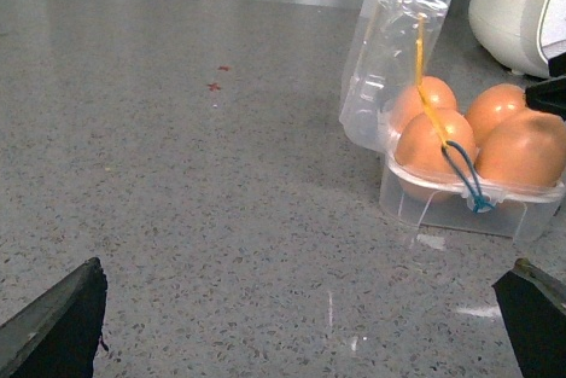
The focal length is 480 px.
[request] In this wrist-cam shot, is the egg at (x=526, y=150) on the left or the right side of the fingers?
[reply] Right.
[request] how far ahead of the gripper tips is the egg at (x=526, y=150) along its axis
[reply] 14.5 cm.
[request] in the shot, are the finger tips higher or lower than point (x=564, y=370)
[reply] Higher.
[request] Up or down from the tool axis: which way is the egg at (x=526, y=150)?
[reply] Down.
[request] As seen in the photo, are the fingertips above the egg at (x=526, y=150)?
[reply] No.
